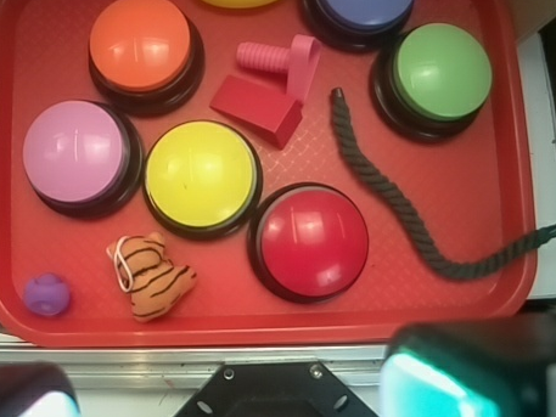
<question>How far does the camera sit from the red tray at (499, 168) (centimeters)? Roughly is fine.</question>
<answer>33 cm.</answer>
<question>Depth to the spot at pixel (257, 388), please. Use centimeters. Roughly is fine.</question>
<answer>26 cm.</answer>
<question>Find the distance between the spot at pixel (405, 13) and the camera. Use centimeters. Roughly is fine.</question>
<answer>29 cm.</answer>
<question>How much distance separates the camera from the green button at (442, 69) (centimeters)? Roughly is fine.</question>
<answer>28 cm.</answer>
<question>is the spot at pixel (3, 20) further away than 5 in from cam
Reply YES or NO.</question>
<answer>YES.</answer>
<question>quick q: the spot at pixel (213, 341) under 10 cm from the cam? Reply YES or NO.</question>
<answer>NO.</answer>
